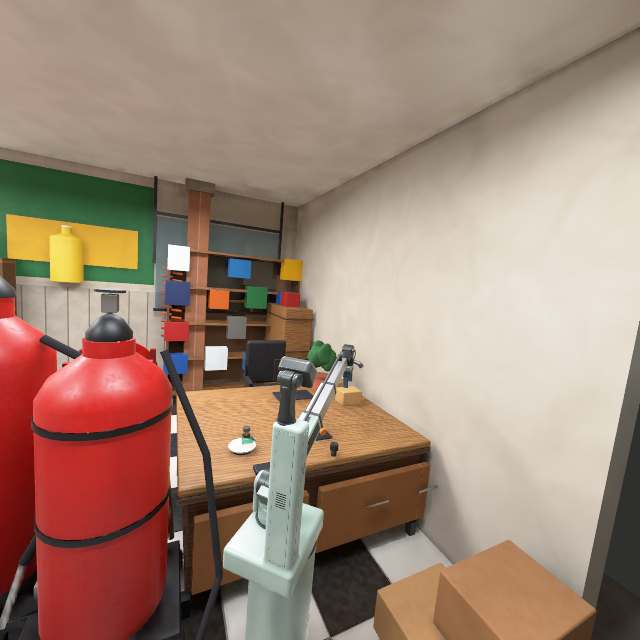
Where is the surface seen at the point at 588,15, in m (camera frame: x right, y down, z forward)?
(1.141, -1.294, 1.291)

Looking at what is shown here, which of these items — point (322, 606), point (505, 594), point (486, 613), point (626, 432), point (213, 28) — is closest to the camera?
point (486, 613)

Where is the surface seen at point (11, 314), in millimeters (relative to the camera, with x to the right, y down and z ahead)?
(-1538, -27, 1515)

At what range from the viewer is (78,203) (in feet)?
12.347

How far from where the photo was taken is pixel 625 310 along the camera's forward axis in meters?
1.339

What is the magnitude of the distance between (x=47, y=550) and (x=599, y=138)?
3022 millimetres

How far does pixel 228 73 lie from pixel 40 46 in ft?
3.501

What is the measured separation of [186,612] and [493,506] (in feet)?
6.054

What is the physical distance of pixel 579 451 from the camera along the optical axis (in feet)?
4.842

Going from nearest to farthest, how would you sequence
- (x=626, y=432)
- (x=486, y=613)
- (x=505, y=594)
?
(x=486, y=613)
(x=505, y=594)
(x=626, y=432)

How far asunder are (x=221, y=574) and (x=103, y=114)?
11.029 ft

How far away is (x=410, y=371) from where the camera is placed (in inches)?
99.84

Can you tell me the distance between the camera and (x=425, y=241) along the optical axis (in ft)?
7.947

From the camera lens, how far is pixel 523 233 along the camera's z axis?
68.53 inches

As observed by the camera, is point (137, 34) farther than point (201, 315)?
No

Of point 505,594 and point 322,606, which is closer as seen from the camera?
point 505,594

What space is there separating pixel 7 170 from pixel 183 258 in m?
2.042

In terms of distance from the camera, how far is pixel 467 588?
1.308 metres

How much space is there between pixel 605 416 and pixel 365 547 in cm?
173.6

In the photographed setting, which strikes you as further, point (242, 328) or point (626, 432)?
point (242, 328)

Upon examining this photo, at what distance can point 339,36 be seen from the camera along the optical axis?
1509 millimetres

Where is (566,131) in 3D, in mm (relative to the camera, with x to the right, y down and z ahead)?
(1267, -969, 1561)

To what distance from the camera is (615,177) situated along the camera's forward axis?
1381 millimetres
